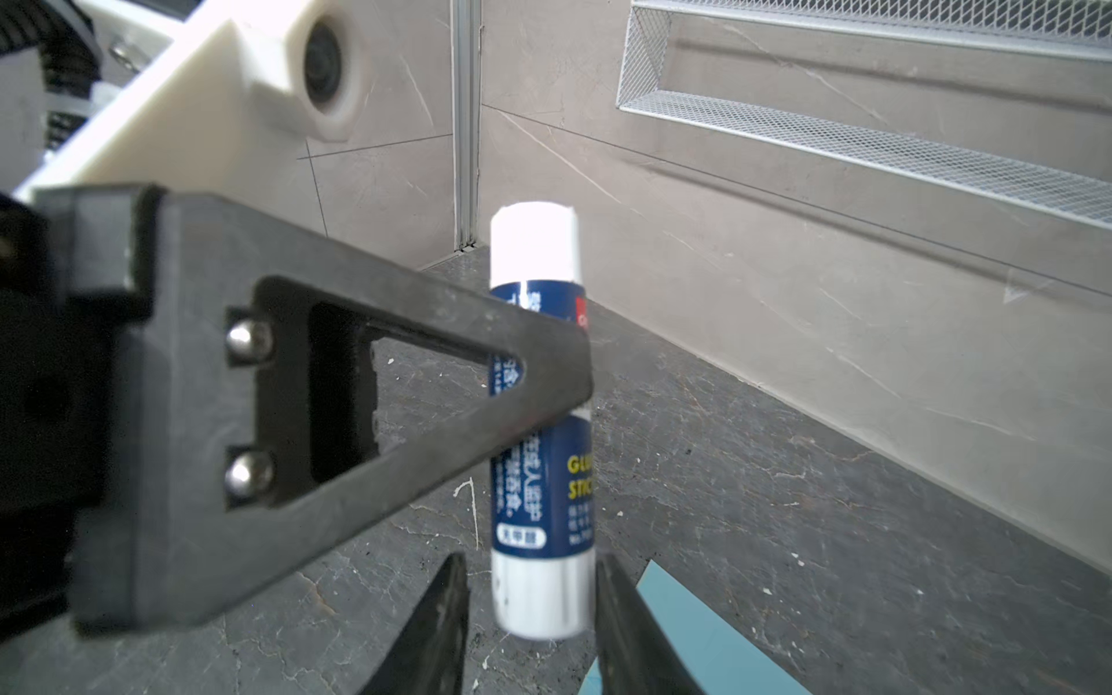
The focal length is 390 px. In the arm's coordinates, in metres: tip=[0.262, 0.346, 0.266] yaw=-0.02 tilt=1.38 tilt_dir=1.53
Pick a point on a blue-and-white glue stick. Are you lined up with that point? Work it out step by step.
Blue-and-white glue stick: pixel (542, 474)
Going straight down, the gripper lands at: (527, 570)
Error right in the image ≈ 0.001 m
Error up in the image ≈ 0.007 m
Image right, in the arm's axes = (cos(yaw), sin(yaw)) = (cos(-0.02), sin(-0.02)) = (1.000, -0.020)
Image up, in the arm's axes = (-sin(yaw), cos(yaw)) = (0.020, 1.000)
Move = error right × image right + error up × image up = 0.001 × (1.000, -0.020) + 0.007 × (0.020, 1.000) = (0.001, 0.007) m
Target = tip + move = (0.262, 0.346) + (0.001, 0.007) = (0.263, 0.353) m
Length of the move = √(0.001² + 0.007²) = 0.007 m
Lined up (within 0.02 m)? 0.007 < 0.02, so yes
